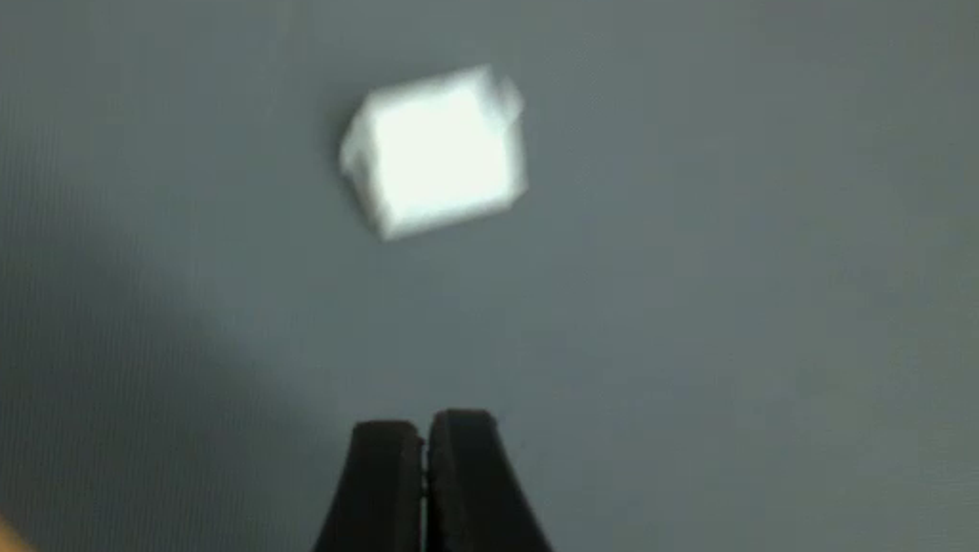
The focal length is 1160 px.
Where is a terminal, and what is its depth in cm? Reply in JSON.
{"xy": [436, 151], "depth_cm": 20.9}
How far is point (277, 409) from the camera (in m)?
0.219
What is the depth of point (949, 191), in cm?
23.0
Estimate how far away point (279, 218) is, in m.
0.218
